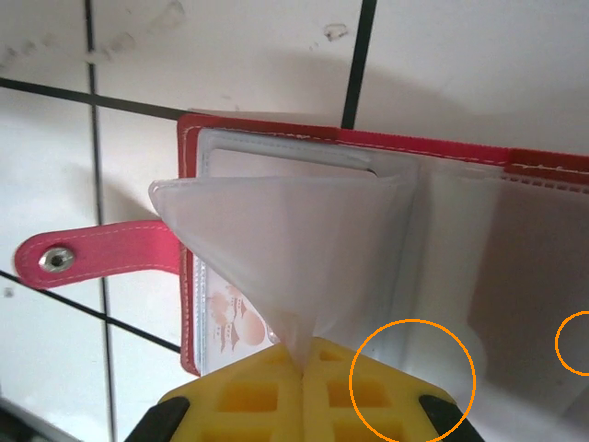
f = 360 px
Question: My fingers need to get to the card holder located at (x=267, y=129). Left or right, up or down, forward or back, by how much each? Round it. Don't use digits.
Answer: One centimetre to the left, five centimetres up, five centimetres forward.

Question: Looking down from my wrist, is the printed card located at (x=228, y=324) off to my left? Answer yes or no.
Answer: Yes.

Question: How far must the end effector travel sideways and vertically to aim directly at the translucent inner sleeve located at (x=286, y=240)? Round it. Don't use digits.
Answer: Zero centimetres to the left, three centimetres up.

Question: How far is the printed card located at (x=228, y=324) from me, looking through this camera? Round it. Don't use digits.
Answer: Twelve centimetres.

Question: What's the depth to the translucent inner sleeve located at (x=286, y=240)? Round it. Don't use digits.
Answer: Nine centimetres.

